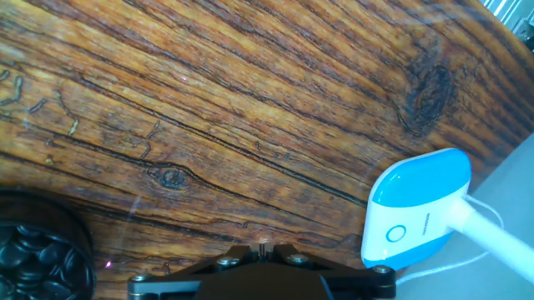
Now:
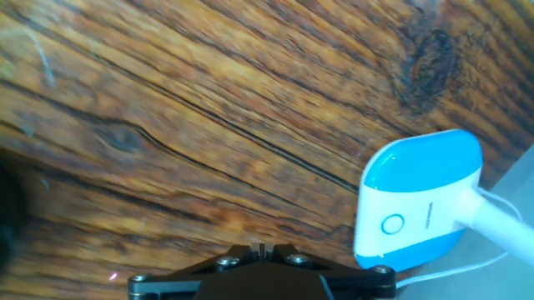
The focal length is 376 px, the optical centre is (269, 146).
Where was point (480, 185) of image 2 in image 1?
[468, 193]
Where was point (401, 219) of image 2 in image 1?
[403, 229]
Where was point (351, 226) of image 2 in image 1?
[359, 234]
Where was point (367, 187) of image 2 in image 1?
[375, 203]
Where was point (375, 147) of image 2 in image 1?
[381, 168]
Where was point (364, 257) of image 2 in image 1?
[370, 261]
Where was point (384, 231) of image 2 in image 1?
[388, 239]
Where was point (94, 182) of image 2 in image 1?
[144, 217]
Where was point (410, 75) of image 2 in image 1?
[413, 105]
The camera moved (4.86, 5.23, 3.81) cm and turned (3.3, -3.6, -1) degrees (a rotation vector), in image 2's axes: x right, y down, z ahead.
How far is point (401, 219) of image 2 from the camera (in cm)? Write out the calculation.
In image 1: (403, 229)
Lens distortion: small
With the camera's turn undone = (403, 229) rotated by (-3.3, 3.6, 1) degrees = (431, 257)
Disparity in y = 257 − 219 = 38 px
Pixels from centre = 257 − 146 = 111 px
Depth = (focal length × move down − pixels from centre × move ahead) / disparity = (376 × 5.23 − 111 × 3.81) / 38 = (1966.48 − 422.91) / 38 = 1543.57 / 38 = 40.6 cm
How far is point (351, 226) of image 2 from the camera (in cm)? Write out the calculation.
In image 1: (359, 234)
Lens distortion: small
With the camera's turn undone = (359, 234) rotated by (-3.3, 3.6, 1) degrees = (384, 261)
Disparity in y = 261 − 226 = 35 px
Pixels from centre = 261 − 146 = 115 px
Depth = (focal length × move down − pixels from centre × move ahead) / disparity = (376 × 5.23 − 115 × 3.81) / 35 = (1966.48 − 438.15) / 35 = 1528.33 / 35 = 43.7 cm
